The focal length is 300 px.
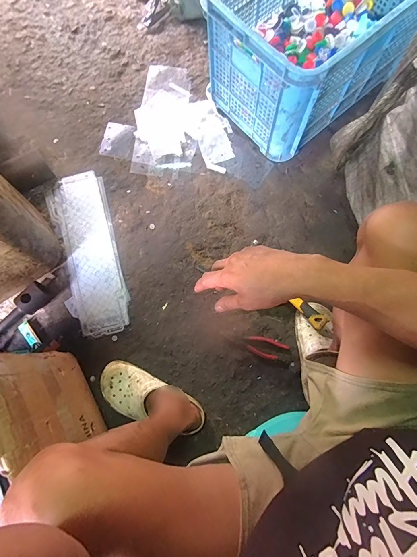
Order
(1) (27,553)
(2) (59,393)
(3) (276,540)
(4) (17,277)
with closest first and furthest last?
1. (1) (27,553)
2. (3) (276,540)
3. (2) (59,393)
4. (4) (17,277)

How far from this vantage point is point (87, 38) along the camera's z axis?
0.957 m

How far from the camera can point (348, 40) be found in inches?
32.54

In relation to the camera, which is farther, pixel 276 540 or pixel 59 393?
pixel 59 393

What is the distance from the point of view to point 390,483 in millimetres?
270

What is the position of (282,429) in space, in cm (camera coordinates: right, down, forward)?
(17.1, 34.9, 69.9)

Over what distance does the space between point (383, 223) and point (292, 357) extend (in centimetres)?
46.5

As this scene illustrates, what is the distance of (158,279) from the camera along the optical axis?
0.822 m

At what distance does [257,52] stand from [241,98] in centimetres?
16.7

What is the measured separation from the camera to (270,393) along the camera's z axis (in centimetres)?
75.1

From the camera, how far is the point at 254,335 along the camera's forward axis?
782 mm

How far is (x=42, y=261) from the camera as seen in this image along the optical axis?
73.4 centimetres

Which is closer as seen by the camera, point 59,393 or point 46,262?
point 59,393

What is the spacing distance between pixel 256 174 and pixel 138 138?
368mm

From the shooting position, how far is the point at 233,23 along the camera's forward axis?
62.4 centimetres

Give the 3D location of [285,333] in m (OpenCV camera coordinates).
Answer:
(0.200, 0.141, 0.780)

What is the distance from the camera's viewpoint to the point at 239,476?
16.91 inches

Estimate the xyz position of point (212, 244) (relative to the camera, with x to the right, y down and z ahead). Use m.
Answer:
(0.012, -0.094, 0.844)

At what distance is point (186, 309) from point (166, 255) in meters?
0.159

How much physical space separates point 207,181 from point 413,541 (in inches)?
32.41

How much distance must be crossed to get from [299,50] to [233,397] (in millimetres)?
958

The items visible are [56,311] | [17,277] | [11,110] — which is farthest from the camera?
[11,110]

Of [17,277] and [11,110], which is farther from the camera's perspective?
[11,110]
